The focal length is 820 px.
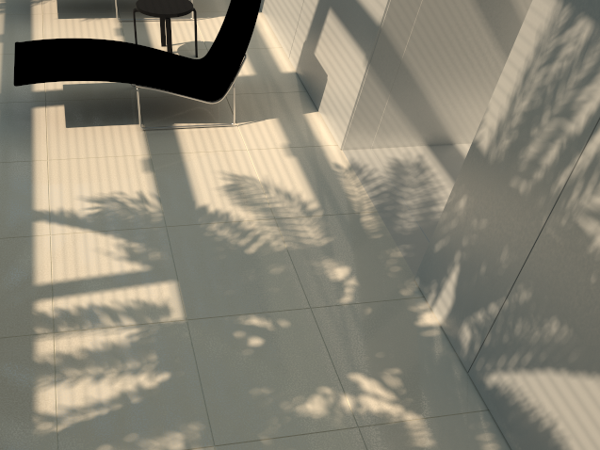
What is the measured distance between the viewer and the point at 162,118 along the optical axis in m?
7.76

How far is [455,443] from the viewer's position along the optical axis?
14.6 ft

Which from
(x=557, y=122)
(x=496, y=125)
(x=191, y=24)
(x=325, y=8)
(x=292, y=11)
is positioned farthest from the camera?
(x=191, y=24)

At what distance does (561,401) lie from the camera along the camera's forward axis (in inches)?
161

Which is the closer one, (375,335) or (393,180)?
(375,335)

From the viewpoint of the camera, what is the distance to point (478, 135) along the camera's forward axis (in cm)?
529

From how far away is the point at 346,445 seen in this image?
14.4ft

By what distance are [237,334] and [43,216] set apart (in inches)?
77.4

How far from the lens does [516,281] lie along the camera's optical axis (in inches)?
183

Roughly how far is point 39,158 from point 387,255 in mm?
2998

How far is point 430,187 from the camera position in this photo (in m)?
6.97

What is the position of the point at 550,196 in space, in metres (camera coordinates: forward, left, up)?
(4.49, -1.34, 0.15)

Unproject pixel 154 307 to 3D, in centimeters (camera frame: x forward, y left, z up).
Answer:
(537, 94, -53)

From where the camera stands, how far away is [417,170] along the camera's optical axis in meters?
7.20

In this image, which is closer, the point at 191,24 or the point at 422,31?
the point at 422,31

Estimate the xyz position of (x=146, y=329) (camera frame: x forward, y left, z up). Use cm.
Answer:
(518, 97, -65)

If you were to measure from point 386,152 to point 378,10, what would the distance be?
44.9 inches

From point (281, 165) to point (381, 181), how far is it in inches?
33.4

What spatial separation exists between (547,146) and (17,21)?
6.83 metres

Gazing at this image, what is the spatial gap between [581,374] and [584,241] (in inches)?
26.2

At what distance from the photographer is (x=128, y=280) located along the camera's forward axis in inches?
221

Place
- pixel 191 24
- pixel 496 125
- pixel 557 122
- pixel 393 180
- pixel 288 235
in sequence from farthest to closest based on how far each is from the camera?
1. pixel 191 24
2. pixel 393 180
3. pixel 288 235
4. pixel 496 125
5. pixel 557 122

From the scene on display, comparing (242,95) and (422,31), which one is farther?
(242,95)
